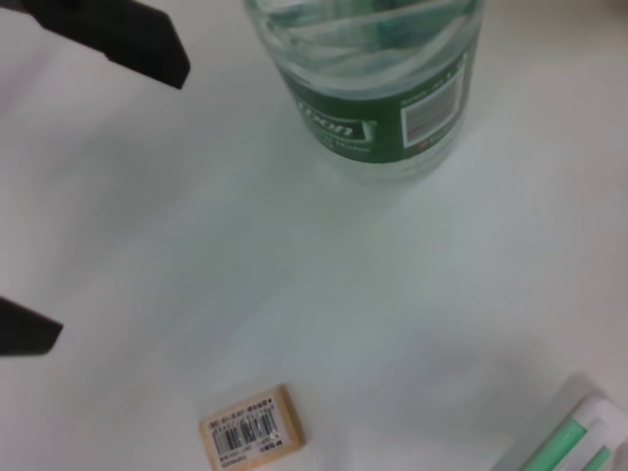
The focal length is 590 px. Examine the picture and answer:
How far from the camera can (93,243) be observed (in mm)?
239

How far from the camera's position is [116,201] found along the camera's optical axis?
0.792 ft

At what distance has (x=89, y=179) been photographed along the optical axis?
0.806 feet

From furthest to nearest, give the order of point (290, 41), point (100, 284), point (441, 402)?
point (100, 284)
point (441, 402)
point (290, 41)

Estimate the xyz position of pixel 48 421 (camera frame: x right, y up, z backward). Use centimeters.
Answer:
(-10.3, -7.0, -22.7)

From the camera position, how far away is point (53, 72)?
260 millimetres

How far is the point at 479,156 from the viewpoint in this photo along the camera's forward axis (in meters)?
0.223

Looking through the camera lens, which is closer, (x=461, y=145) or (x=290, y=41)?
(x=290, y=41)

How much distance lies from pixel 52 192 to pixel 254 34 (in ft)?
0.348

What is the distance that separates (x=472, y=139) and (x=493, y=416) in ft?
0.328

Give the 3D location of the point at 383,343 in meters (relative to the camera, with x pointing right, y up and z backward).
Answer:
(0.022, -0.038, -0.213)

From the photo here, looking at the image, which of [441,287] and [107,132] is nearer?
[441,287]

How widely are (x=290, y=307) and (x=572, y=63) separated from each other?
0.459ft

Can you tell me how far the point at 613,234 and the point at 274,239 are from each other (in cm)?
12.2

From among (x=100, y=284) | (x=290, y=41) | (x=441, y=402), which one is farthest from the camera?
(x=100, y=284)

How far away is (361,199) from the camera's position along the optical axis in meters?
0.226

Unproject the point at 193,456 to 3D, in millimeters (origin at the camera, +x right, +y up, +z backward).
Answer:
(-45, -79, -215)

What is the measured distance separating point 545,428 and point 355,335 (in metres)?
0.070

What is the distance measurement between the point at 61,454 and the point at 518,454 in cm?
16.4

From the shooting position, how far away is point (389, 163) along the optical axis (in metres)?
0.197

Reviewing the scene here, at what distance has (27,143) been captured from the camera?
0.835 feet

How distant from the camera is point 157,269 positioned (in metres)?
0.232

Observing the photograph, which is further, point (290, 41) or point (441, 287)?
point (441, 287)
